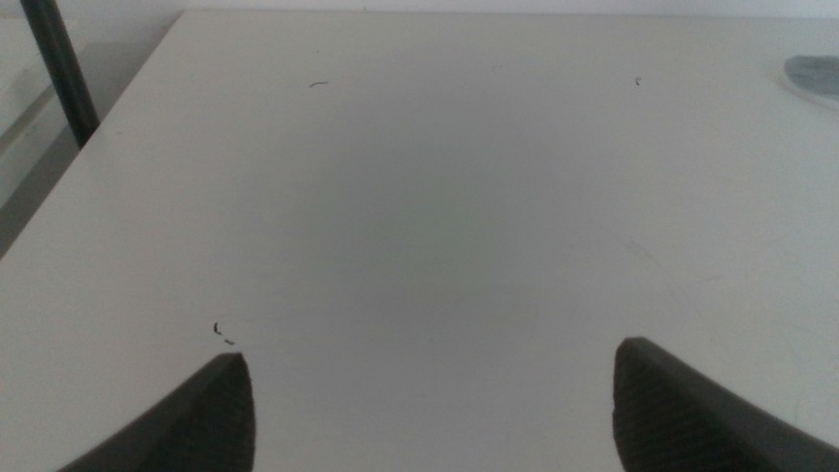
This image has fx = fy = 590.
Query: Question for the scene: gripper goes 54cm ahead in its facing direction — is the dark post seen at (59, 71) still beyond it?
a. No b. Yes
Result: a
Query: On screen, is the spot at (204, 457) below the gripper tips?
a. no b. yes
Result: b
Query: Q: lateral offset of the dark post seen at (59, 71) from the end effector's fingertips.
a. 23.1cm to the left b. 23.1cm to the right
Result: a
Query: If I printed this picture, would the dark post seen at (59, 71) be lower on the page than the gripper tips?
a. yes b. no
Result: b
